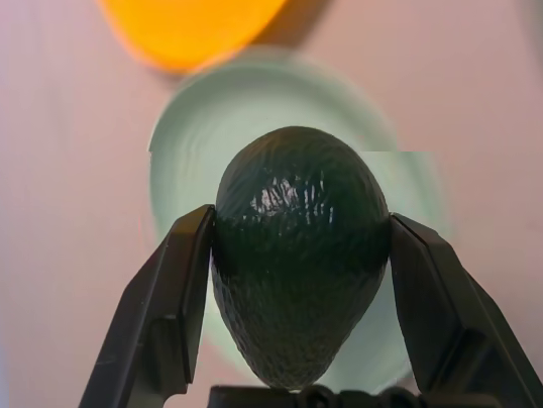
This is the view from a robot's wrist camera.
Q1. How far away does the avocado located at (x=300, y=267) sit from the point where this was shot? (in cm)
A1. 11 centimeters.

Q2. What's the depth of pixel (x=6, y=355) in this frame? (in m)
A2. 0.57 meters.

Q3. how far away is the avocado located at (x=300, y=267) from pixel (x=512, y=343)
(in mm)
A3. 50 millimeters.

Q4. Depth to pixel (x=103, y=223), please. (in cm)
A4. 33 centimeters.

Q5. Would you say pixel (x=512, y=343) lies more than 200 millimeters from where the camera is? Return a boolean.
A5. False

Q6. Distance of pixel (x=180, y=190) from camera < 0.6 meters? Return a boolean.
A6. True

